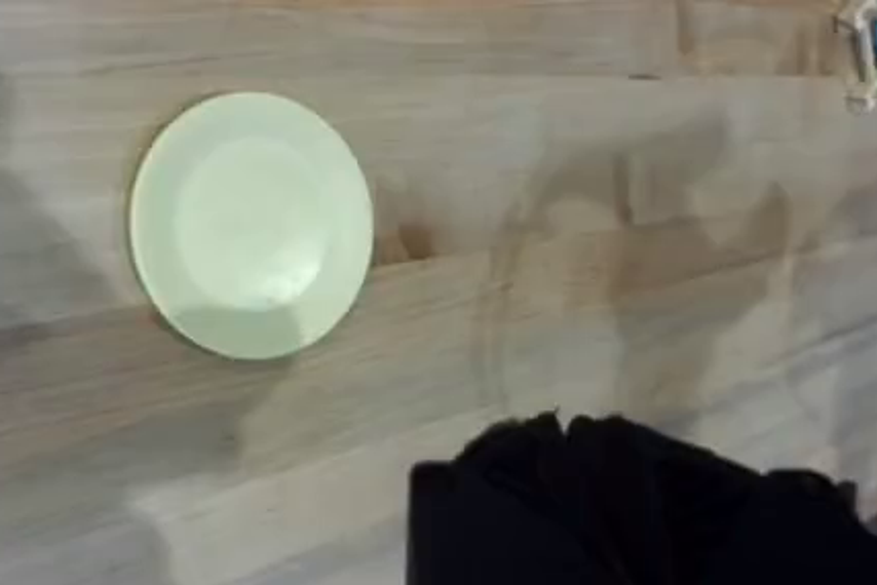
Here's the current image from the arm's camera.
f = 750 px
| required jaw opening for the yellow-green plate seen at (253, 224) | 11 centimetres |
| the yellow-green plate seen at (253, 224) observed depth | 33 centimetres |
